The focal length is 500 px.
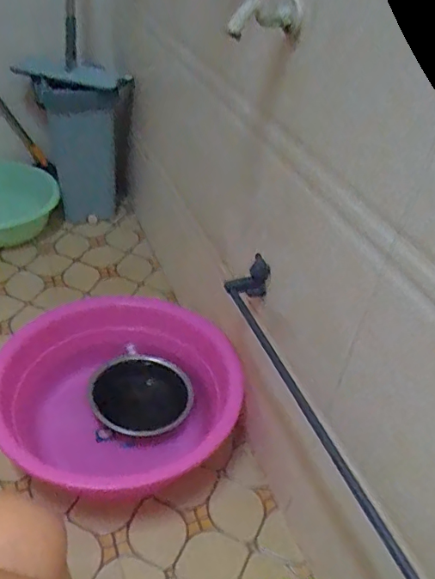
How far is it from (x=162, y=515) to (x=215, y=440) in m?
0.19

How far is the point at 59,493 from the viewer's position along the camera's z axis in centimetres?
80.2

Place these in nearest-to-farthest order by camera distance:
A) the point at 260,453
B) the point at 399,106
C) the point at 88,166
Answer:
the point at 399,106
the point at 260,453
the point at 88,166

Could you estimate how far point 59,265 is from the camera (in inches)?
52.48

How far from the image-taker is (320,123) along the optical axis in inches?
24.37

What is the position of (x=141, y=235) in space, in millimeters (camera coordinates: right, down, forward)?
(-213, -144, 1386)

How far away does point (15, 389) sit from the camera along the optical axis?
2.863ft

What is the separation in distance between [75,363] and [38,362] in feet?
0.25

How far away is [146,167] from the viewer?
1.43 metres

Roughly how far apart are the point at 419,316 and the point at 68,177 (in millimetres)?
1081

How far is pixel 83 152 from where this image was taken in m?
1.34

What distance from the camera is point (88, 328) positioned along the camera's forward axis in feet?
3.24

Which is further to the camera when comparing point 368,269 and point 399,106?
point 368,269

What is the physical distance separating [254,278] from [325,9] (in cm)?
36.4

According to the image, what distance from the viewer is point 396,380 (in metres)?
0.55

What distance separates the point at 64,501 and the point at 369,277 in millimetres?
616

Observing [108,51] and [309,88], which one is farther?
[108,51]

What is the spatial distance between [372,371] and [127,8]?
975 mm

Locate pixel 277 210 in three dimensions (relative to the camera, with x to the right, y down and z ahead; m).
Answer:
(0.083, -0.109, 0.730)

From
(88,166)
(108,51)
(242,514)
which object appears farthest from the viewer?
(88,166)

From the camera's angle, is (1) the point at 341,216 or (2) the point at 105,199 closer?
(1) the point at 341,216

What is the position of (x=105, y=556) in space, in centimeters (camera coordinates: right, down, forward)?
(-18.5, 44.1, 76.9)

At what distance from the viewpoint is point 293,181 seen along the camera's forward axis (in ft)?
2.23
